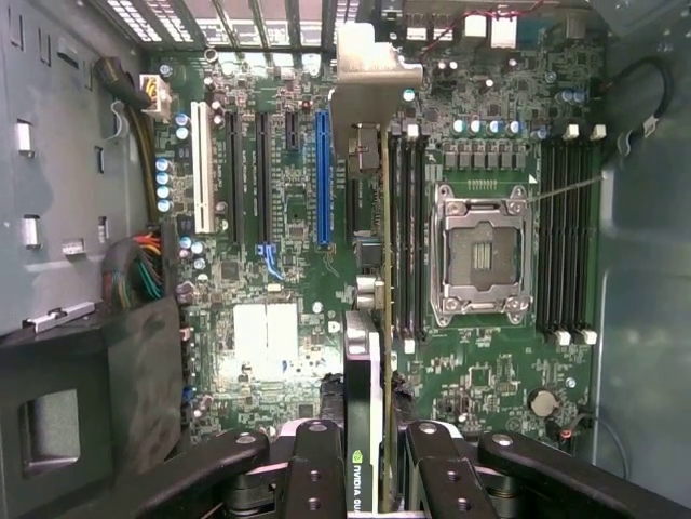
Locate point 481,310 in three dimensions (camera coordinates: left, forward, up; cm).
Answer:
(-10.0, 31.2, -3.4)

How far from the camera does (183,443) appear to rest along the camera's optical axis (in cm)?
29.8

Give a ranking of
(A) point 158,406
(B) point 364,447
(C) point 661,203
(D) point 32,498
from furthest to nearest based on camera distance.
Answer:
(C) point 661,203, (A) point 158,406, (D) point 32,498, (B) point 364,447

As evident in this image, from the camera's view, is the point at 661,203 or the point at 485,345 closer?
the point at 661,203

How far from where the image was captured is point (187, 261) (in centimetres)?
29.7

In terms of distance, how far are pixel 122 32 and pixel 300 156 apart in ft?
0.427

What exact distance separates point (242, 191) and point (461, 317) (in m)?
0.183

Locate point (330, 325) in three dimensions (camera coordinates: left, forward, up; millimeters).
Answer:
(10, 310, -45)

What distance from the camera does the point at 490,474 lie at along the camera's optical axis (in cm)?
9.4

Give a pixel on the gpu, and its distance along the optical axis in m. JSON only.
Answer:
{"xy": [365, 380], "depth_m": 0.133}

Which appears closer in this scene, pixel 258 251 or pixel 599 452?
pixel 258 251

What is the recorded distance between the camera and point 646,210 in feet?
0.908

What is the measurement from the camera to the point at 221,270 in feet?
0.987

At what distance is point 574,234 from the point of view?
0.315 metres

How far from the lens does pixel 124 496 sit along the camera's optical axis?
76 millimetres

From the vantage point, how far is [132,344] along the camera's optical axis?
0.695ft

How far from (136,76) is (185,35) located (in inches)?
1.77

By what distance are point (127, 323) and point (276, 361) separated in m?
0.122
